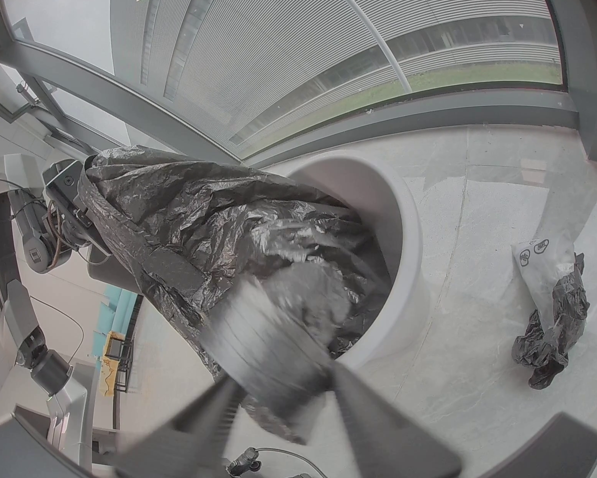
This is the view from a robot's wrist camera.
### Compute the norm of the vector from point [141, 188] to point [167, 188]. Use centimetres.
Somewhere around 2.0 centimetres.

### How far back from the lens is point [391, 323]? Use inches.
The depth is 3.6 inches.

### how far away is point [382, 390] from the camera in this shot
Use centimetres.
24.2 centimetres, roughly.

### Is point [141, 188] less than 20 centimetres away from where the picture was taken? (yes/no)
Yes.

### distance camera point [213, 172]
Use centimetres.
Close to 14.9 centimetres.

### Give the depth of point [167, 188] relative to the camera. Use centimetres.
13.1 centimetres or so.

